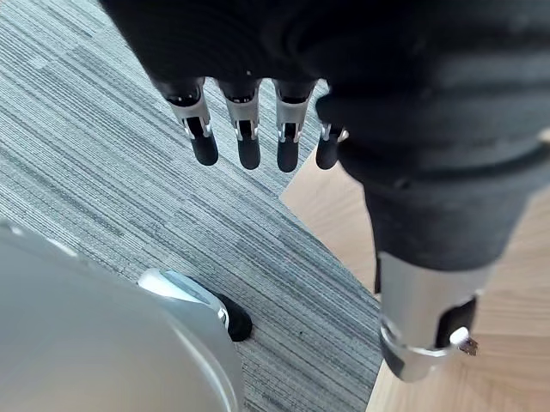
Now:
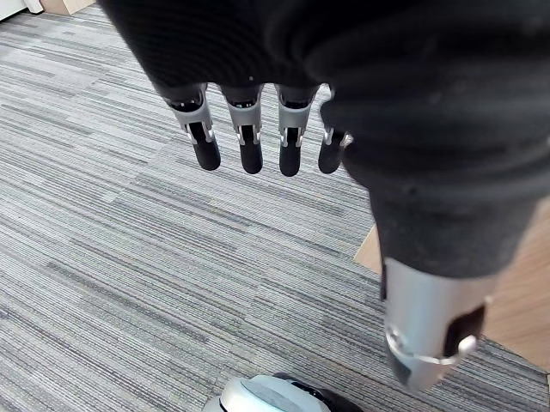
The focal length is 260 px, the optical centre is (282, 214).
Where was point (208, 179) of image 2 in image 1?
hidden
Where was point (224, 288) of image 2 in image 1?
[150, 193]
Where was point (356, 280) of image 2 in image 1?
[277, 218]
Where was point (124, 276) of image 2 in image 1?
[41, 153]
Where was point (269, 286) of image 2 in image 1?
[196, 203]
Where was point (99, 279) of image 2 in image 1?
[12, 148]
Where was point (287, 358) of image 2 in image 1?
[196, 265]
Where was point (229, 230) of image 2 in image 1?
[169, 139]
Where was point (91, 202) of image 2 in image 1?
[15, 62]
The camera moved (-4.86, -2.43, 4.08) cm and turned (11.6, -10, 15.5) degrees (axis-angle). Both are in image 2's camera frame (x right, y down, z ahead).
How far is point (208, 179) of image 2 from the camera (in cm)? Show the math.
Match in image 1: hidden, so can't triangulate
Depth by eye ≈ 76.2 cm
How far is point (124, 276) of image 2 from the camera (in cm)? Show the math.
Match in image 1: (41, 153)
Lens distortion: small
Corrected for the turn = (41, 153) rotated by (-11.6, 10, -15.5) degrees = (115, 262)
Disparity in y = 262 − 276 = -14 px
Pixels from centre = 262 − 214 = 48 px
Depth = (focal length × move down − pixels from centre × move ahead) / disparity = (260 × (-2.43) − 48 × 4.08) / (-14) = (-631.8 − 195.84) / (-14) = -827.64 / (-14) = 59.1 cm
